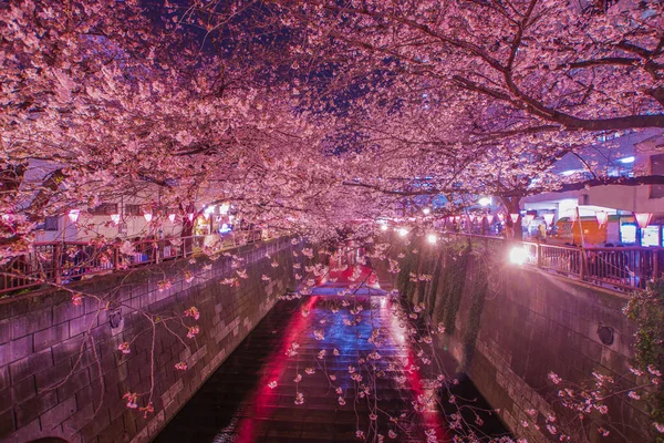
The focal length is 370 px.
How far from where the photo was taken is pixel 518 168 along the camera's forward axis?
11.1 meters

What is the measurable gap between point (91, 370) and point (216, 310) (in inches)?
297

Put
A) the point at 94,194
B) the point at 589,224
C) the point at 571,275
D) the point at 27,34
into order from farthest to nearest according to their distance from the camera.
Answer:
1. the point at 589,224
2. the point at 571,275
3. the point at 27,34
4. the point at 94,194

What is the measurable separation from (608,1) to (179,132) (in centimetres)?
903

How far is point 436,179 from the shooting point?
10.0m

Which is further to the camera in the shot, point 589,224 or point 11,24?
point 589,224

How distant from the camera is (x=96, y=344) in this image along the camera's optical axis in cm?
807

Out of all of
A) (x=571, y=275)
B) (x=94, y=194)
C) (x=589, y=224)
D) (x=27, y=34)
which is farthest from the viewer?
(x=589, y=224)

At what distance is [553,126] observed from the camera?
618 centimetres

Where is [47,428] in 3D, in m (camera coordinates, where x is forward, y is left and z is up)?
(6.46, 4.97, -3.60)

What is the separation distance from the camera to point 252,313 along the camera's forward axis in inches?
819

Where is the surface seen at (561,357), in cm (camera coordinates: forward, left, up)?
(844, -523, -309)

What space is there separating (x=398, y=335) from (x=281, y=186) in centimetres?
1405

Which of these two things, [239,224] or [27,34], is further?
[239,224]

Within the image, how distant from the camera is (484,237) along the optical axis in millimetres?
14469

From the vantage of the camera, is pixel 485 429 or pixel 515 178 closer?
pixel 485 429

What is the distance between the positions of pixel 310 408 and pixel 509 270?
771 centimetres

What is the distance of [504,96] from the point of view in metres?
5.36

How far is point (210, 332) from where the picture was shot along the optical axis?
1447 cm

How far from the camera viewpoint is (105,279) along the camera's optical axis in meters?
8.45

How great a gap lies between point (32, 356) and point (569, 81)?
41.2 ft

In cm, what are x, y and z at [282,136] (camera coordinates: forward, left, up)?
(842, 112, 192)

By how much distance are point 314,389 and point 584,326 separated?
8553 mm
